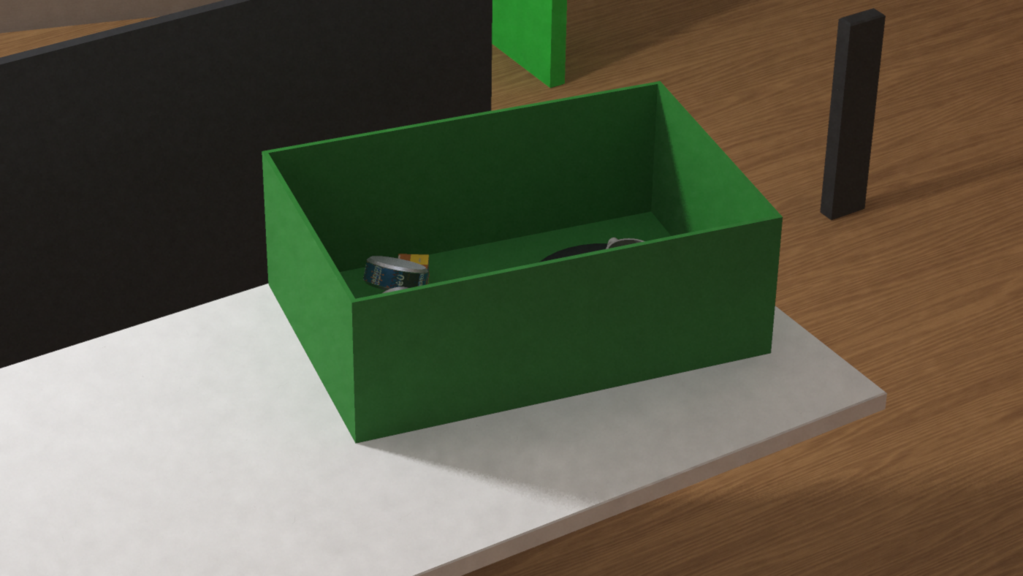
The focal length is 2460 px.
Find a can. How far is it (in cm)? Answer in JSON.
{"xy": [394, 273], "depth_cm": 330.4}
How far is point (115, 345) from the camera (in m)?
3.372
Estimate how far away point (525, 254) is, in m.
3.574
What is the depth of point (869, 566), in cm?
444.4
